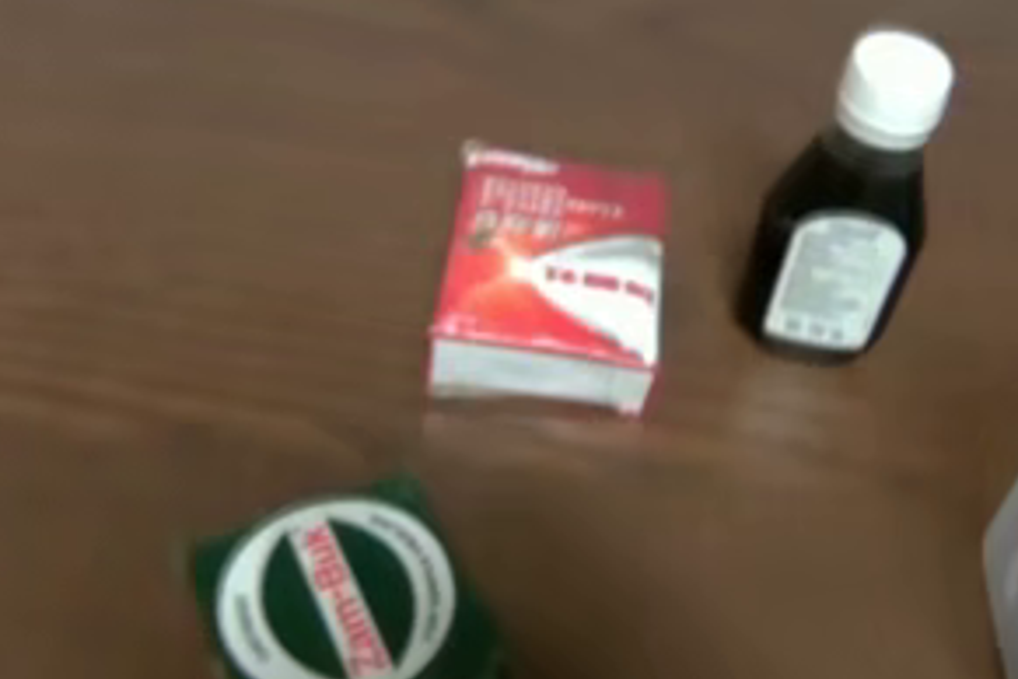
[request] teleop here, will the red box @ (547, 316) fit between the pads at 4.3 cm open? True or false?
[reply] False
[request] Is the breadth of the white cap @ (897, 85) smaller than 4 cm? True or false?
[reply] True
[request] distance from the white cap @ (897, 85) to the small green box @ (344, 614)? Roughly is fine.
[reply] The estimated distance from the small green box @ (344, 614) to the white cap @ (897, 85) is 20 cm.
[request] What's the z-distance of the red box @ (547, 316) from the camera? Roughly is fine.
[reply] Seen from the camera, the red box @ (547, 316) lies at a depth of 35 cm.
